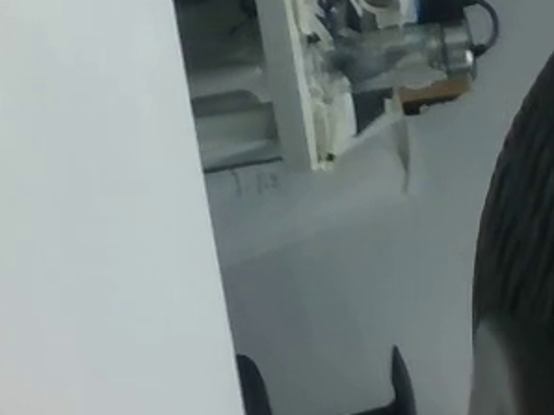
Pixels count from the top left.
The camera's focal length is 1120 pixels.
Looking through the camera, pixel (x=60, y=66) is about 0.56m away.
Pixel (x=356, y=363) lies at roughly 2.77m from the camera.
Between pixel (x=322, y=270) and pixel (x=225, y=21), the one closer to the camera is pixel (x=225, y=21).
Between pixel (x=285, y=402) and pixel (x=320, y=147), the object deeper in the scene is pixel (x=285, y=402).
